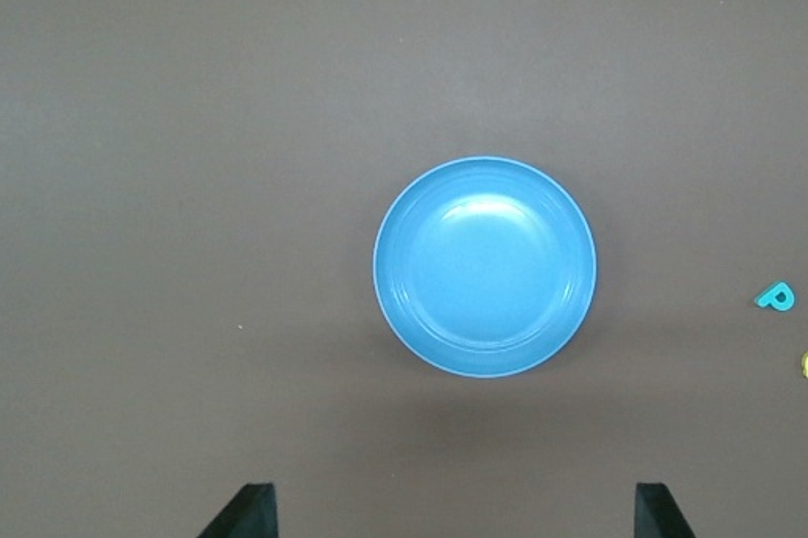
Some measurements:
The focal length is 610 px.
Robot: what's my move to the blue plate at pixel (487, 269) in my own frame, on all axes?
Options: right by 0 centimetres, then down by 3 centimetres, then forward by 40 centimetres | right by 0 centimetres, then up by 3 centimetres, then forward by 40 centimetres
right by 0 centimetres, then up by 3 centimetres, then forward by 40 centimetres
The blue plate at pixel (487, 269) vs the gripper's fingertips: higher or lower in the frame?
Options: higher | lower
higher
